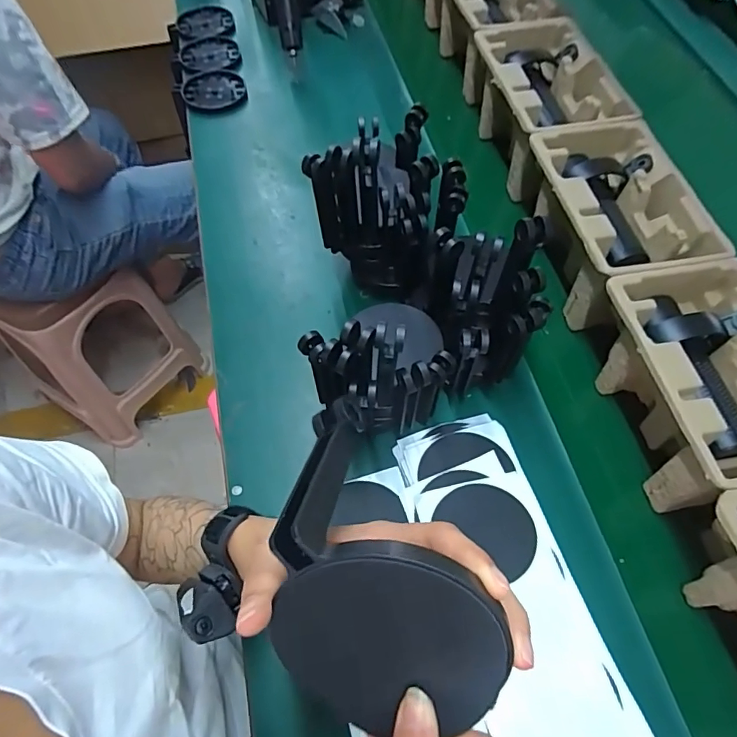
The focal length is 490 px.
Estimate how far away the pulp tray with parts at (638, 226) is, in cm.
56.7
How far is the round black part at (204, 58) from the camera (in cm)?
80.9
